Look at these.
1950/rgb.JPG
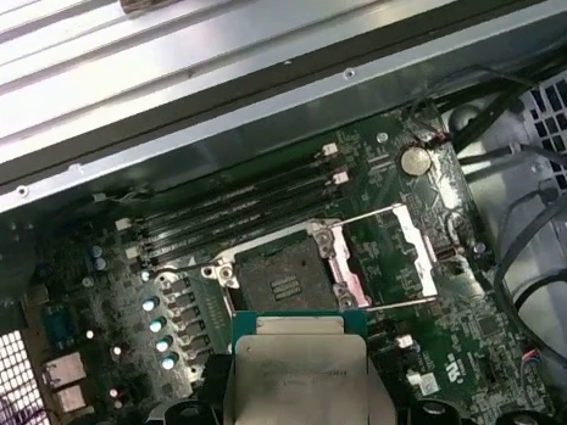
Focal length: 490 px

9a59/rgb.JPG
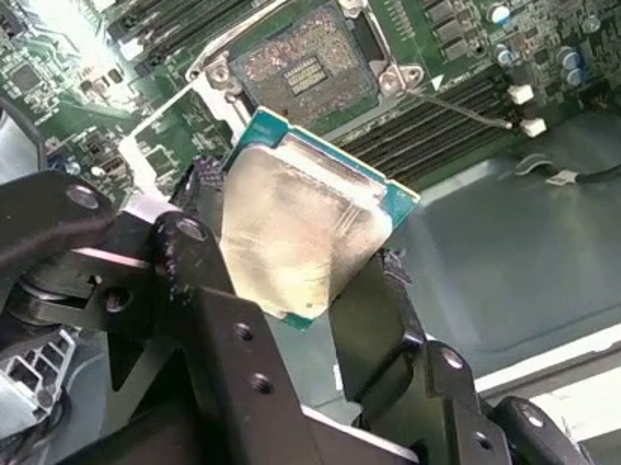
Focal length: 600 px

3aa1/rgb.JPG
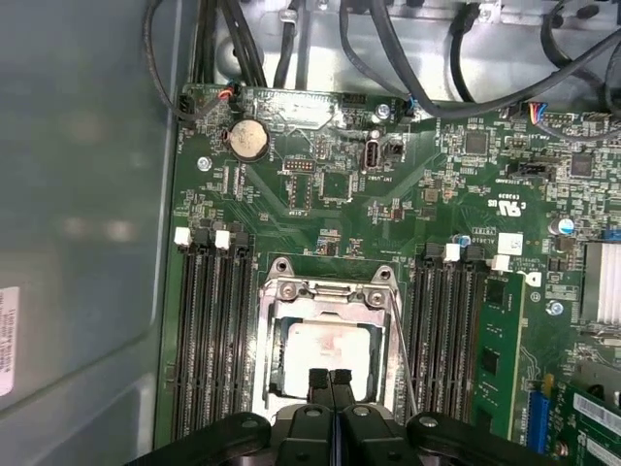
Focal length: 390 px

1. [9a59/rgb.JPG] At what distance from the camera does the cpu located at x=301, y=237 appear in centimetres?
~14.7cm
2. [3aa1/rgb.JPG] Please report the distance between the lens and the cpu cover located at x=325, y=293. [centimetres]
~20.2cm
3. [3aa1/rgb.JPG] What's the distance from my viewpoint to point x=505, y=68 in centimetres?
~22.0cm
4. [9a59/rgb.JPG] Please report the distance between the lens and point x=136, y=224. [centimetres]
~11.4cm
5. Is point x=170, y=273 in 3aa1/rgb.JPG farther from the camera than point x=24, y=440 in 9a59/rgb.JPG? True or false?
false
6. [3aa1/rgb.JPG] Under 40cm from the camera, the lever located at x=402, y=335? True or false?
true
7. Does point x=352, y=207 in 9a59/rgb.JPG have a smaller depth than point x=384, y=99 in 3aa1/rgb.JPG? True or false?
true
